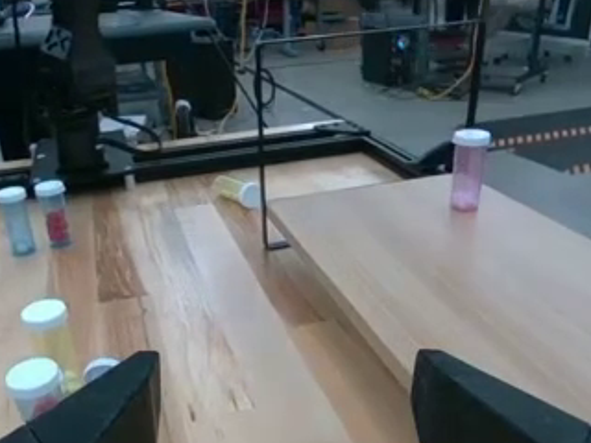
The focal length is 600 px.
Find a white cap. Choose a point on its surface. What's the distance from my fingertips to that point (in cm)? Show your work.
Where the fingertips would meet: pixel (292, 375), depth ≈ 10.9 cm
White cap: pixel (45, 316), depth ≈ 34.9 cm
Forward = object depth - fingertip depth = 34.9 - 10.9 = 24.0 cm
Right of the fingertips ≈ -12.2 cm
Down from the fingertips ≈ 0.6 cm
Total distance = √(forward² + right² + down²) = √(24.0² + (-12.2)² + 0.6²) = 26.9 cm
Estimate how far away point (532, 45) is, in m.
4.838
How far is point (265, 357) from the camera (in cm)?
40.4
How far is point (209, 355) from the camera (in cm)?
40.8
